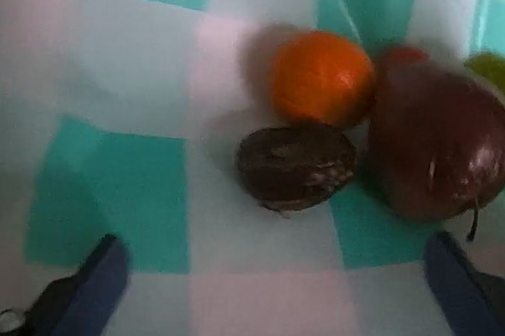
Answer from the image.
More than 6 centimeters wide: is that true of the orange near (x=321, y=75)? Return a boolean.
false
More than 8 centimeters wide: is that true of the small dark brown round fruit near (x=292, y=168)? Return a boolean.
false
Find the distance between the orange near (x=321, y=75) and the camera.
about 14.9 centimeters
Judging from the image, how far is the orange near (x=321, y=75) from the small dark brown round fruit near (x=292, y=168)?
about 3.9 centimeters
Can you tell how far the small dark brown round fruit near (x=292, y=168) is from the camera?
about 13.3 centimeters
